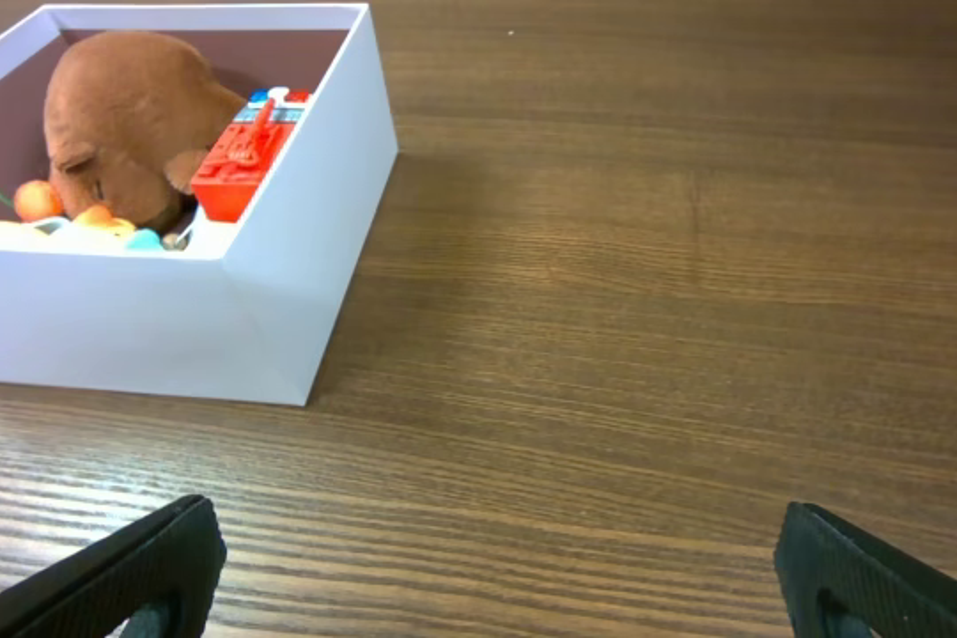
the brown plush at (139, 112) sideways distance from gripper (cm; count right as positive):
-17.2
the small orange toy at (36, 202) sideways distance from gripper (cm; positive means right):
-22.6
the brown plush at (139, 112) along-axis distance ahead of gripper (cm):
21.4
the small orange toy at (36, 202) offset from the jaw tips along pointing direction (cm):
20.1
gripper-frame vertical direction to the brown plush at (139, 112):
up
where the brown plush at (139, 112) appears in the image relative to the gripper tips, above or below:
above
